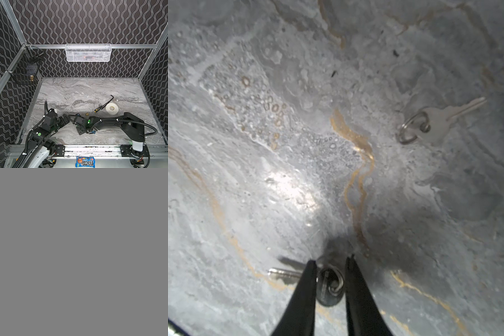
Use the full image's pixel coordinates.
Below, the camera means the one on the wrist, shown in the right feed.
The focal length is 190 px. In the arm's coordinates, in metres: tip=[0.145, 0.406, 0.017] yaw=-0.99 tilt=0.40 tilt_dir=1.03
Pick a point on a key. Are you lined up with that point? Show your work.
Key: pixel (284, 273)
Where the gripper would land: (332, 258)
Error right in the picture: about -0.030 m
Error up in the picture: about -0.013 m
Picture right, in the arm's axes = (cos(yaw), sin(yaw)) = (cos(-0.99), sin(-0.99)) = (0.549, -0.836)
Picture up, in the arm's axes = (-sin(yaw), cos(yaw)) = (0.836, 0.549)
Move = error right * picture right + error up * picture up = -0.030 * (0.549, -0.836) + (-0.013) * (0.836, 0.549) = (-0.027, 0.018) m
Target = tip + move = (0.145, 0.406) + (-0.027, 0.018) = (0.118, 0.424) m
Distance to move = sqrt((-0.027)^2 + 0.018^2) = 0.032 m
Lined up (within 0.02 m)? 0.032 >= 0.02, so no
